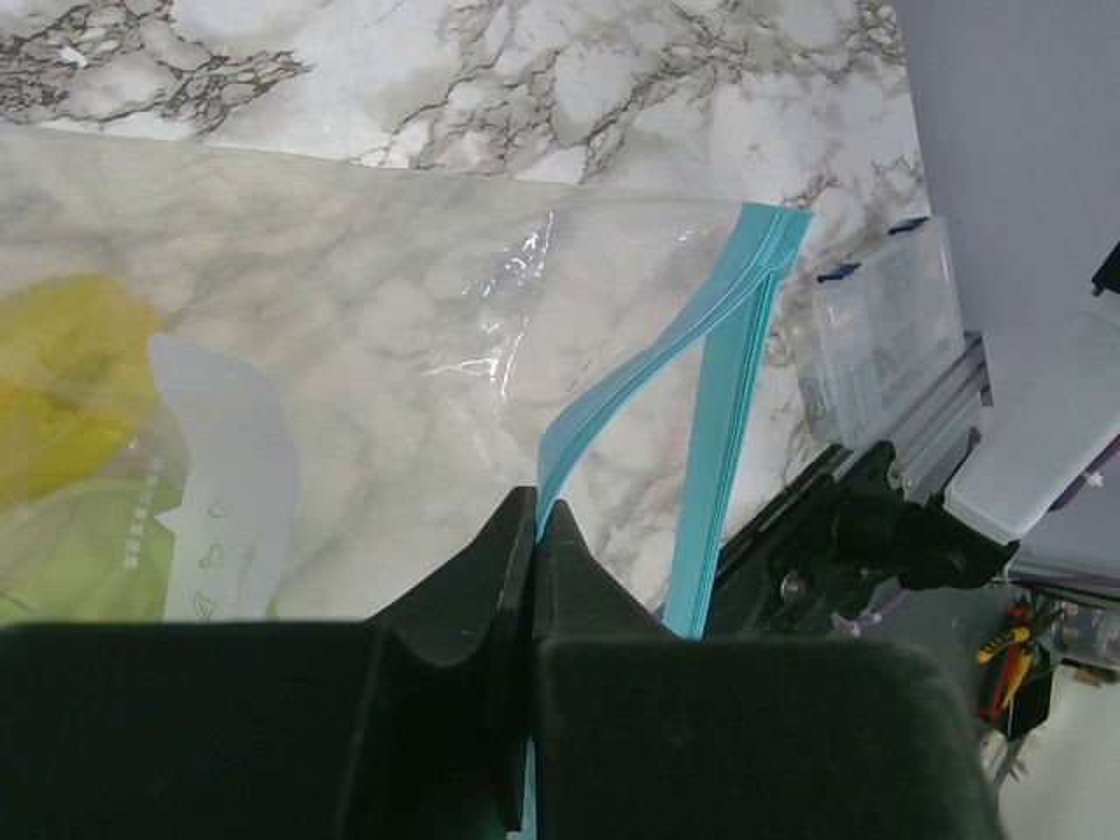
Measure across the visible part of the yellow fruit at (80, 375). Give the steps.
Actual span ≈ 8.1 cm
Edge pixels: (80, 275), (80, 476)
Span in the image = 476 − 275 = 201 px
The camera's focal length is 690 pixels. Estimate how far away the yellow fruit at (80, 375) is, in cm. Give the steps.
Depth = focal length × actual span ÷ span in the image = 690 × 8.1 ÷ 201 = 27.8 cm
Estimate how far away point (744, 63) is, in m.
0.495
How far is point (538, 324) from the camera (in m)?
0.402
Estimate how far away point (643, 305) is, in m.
0.446
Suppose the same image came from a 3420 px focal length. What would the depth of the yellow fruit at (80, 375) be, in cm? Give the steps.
Depth = focal length × actual span ÷ span in the image = 3420 × 8.1 ÷ 201 = 137.8 cm
